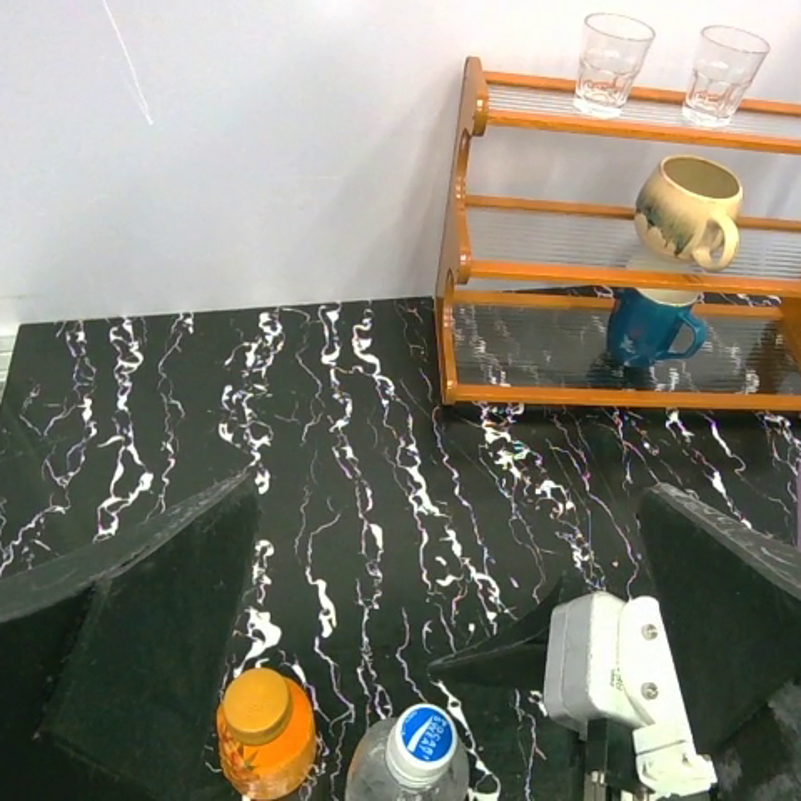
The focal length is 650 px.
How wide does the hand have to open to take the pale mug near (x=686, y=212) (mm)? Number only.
97
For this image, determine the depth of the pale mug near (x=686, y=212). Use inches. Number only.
24.9
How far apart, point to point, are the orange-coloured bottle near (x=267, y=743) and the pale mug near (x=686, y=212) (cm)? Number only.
57.3
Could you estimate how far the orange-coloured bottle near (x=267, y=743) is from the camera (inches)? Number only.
15.6
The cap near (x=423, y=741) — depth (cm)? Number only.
29.6
